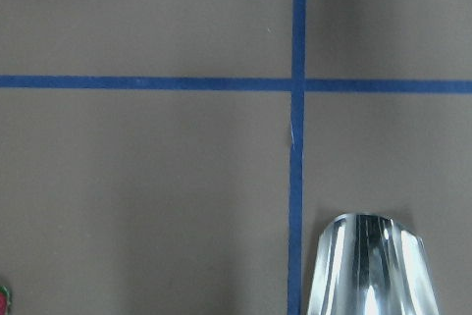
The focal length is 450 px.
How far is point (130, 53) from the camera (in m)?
0.35
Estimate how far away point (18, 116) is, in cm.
35.8
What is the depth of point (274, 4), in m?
0.35
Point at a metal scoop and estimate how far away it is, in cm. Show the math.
Position in the image: (372, 310)
Endpoints: (312, 288), (432, 288)
Apparent size = 432 - 312 = 120 px
True size ~ 8.4 cm
Depth = focal length * true size / apparent size = 450 * 8.4 / 120 = 31.5 cm
